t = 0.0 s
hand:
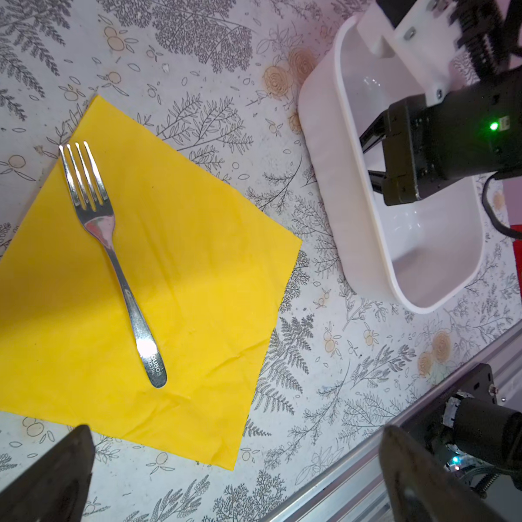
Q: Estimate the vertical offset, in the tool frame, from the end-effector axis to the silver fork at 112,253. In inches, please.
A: up 0.3
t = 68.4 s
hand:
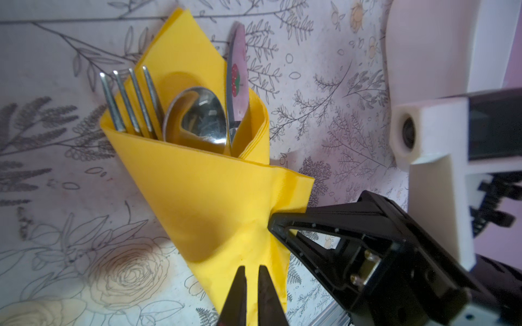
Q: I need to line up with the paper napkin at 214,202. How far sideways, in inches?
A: left 0.8
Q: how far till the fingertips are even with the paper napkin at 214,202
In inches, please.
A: 1.0
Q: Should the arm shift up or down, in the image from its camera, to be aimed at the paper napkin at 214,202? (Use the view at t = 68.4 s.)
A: up
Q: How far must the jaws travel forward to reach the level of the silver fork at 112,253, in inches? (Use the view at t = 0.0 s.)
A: 5.0
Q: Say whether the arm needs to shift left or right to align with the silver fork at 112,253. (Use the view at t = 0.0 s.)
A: left
